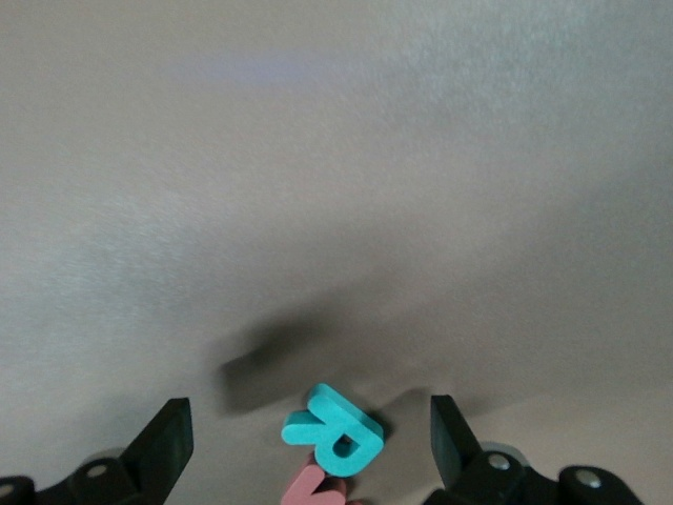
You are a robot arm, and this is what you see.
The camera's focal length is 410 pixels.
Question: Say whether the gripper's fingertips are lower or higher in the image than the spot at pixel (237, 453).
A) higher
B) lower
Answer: A) higher

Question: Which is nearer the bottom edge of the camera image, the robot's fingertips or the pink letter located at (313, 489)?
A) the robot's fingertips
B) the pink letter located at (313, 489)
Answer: B) the pink letter located at (313, 489)

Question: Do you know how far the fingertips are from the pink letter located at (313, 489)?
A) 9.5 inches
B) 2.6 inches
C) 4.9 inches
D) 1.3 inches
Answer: D) 1.3 inches

